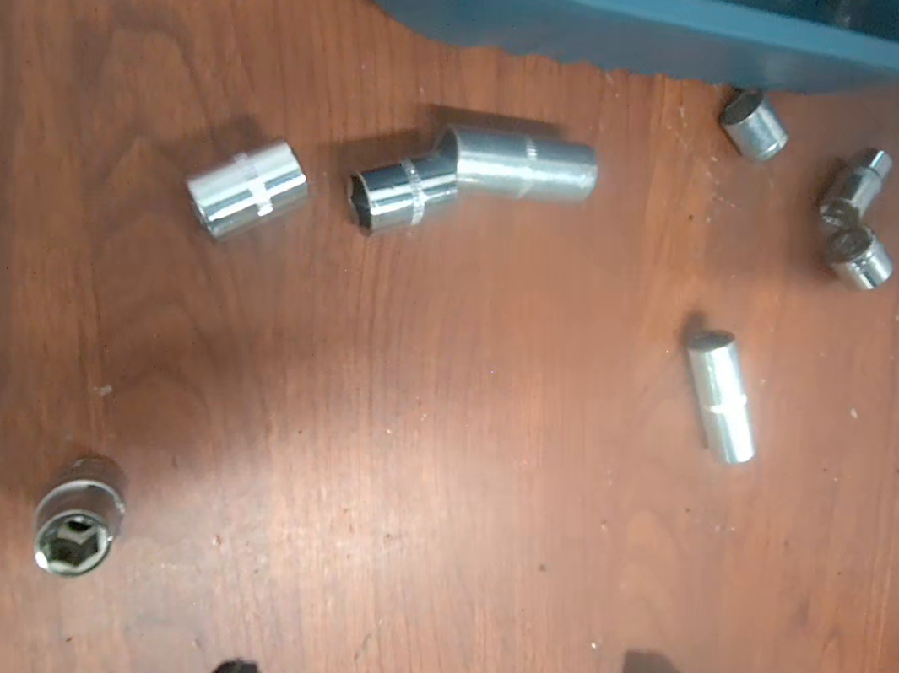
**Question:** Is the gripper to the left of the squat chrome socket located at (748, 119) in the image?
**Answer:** Yes.

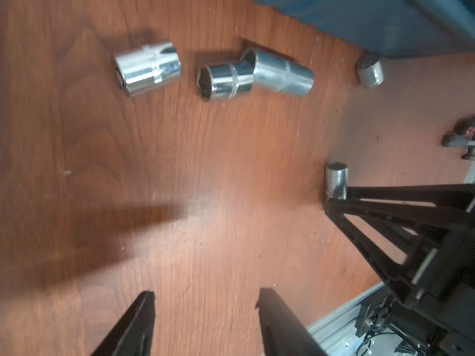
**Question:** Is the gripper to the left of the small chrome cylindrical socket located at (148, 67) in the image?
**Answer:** No.

